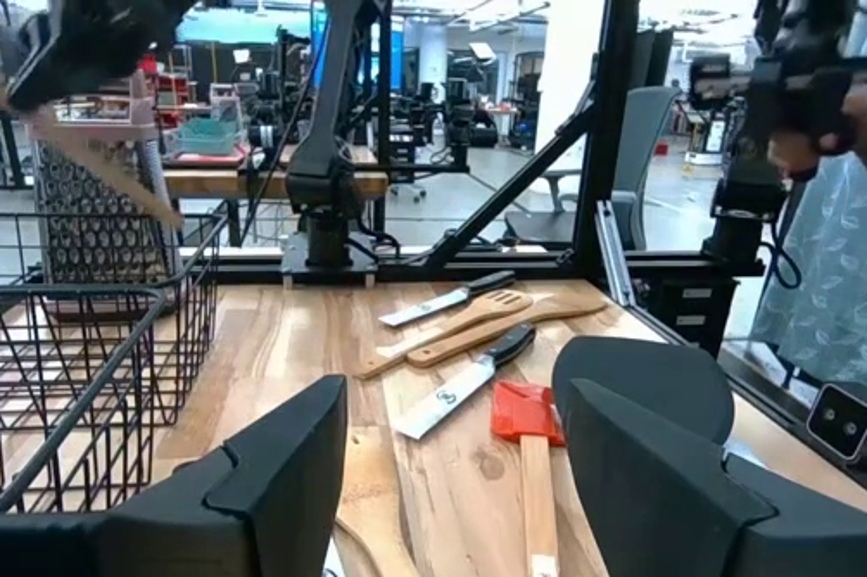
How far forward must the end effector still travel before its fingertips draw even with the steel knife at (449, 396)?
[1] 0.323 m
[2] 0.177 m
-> 1
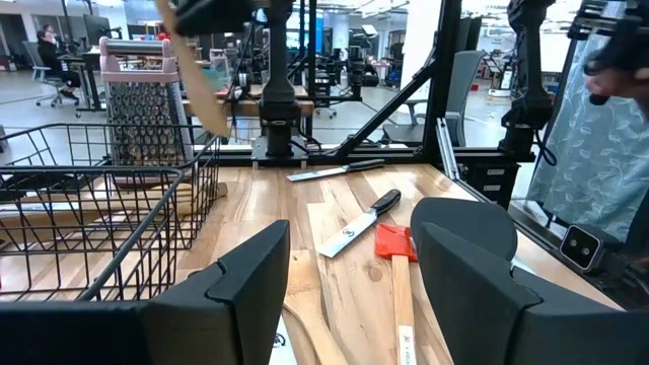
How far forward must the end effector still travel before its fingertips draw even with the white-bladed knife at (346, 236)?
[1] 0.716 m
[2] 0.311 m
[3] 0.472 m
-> 2
